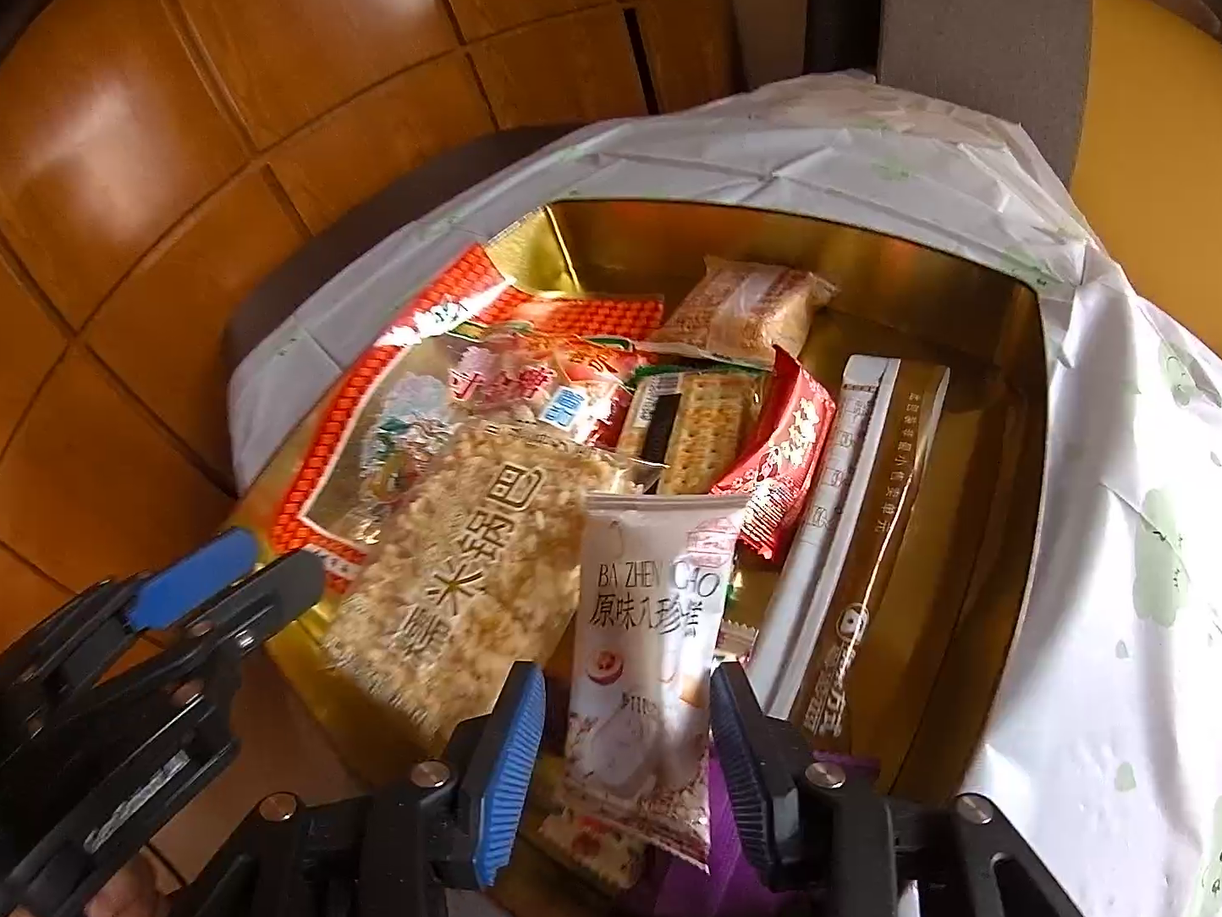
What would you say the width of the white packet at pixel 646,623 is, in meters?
It's about 0.032m across.

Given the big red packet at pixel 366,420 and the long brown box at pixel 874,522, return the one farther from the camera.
I'd go with the big red packet.

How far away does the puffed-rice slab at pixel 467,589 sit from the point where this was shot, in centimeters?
Somewhere near 15.0cm.

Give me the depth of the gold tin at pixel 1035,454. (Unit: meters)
Roughly 0.125m from the viewpoint.

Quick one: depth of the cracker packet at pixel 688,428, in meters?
Around 0.187m.

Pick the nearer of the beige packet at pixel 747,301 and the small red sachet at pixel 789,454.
Looks like the small red sachet.

